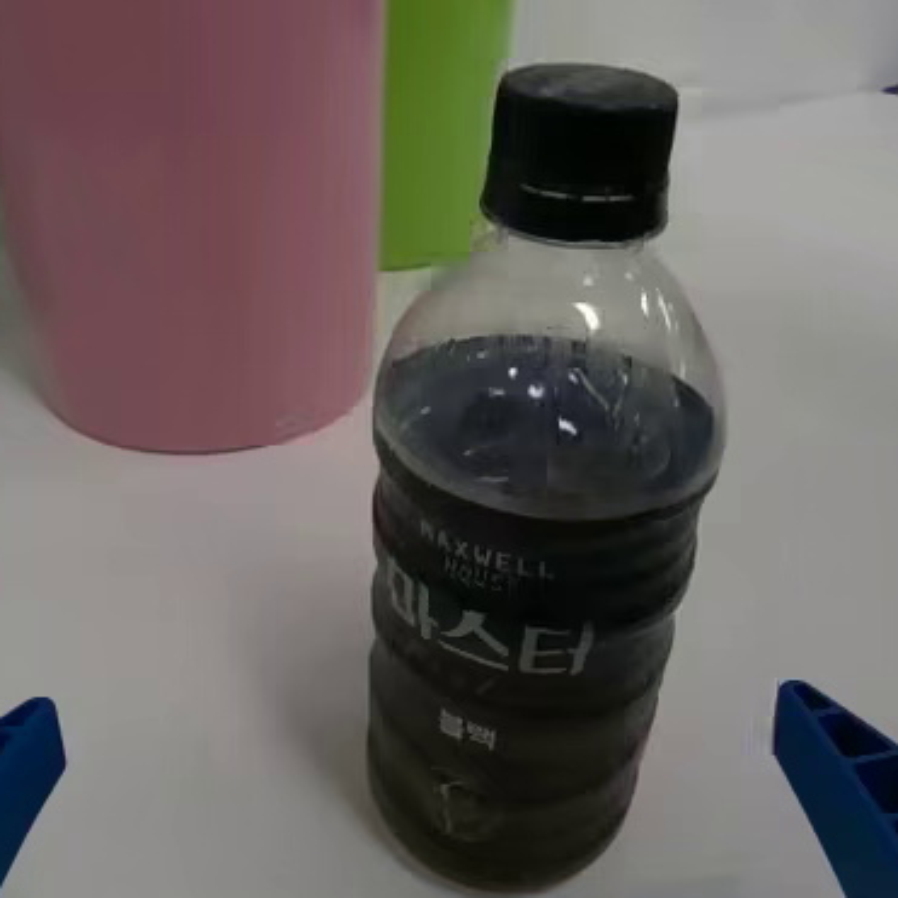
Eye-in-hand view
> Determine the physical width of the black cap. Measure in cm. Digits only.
2.9
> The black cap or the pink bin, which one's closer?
black cap
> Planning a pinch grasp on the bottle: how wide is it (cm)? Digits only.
6.3
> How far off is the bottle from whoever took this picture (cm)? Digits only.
16.2
